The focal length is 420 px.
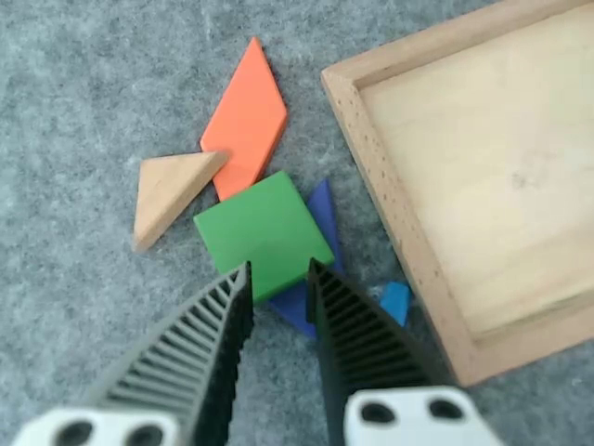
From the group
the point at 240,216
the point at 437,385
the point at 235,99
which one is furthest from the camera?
the point at 235,99

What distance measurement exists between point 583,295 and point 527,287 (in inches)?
0.70

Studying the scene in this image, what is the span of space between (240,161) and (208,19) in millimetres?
68

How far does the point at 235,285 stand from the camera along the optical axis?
0.368 ft

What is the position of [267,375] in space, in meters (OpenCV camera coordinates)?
(-0.010, 0.052, 0.145)

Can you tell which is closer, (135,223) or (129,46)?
(135,223)

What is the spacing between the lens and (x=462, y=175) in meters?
0.15

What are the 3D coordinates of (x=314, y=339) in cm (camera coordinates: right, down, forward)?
(0.6, 3.9, 14.0)

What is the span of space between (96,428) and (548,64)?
0.605 ft

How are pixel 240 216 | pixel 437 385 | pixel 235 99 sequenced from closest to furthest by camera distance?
pixel 437 385 → pixel 240 216 → pixel 235 99

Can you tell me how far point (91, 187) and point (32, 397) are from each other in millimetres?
78

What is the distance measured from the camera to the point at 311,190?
6.19 inches

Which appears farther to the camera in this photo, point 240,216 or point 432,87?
point 432,87

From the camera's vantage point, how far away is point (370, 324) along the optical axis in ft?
0.33

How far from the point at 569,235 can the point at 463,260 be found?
0.04 metres

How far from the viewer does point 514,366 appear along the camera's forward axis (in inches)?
5.23

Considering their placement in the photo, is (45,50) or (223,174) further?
(45,50)

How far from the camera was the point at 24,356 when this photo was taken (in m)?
0.15

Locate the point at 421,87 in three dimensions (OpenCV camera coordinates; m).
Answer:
(0.048, -0.052, 0.162)

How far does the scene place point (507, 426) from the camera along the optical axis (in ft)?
0.45

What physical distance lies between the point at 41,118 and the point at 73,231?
0.166 ft

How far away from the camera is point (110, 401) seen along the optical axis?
0.251 feet

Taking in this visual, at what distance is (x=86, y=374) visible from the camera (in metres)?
0.15
